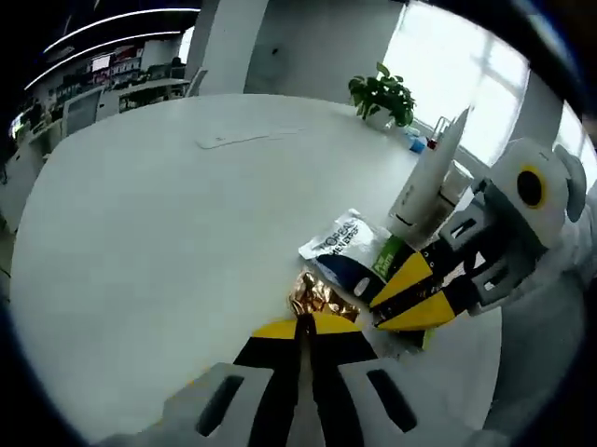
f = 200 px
Checking: how far is the spot at 340,295 from my camera right now?
=> I'd say 16.1 cm.
What's the straight distance from the spot at 336,311 over to the spot at 340,295?
=> About 3.8 cm.
depth of the spot at 224,359
=> 10.2 cm from the camera.
How far off is the spot at 403,267 from whoever took this picture?
=> Looks like 11.8 cm.
From where this photo was taken, how far away is the spot at 336,311?
=> Somewhere near 12.4 cm.
Which is at less depth: the spot at 291,189 or the spot at 279,159?
=> The spot at 291,189 is in front.
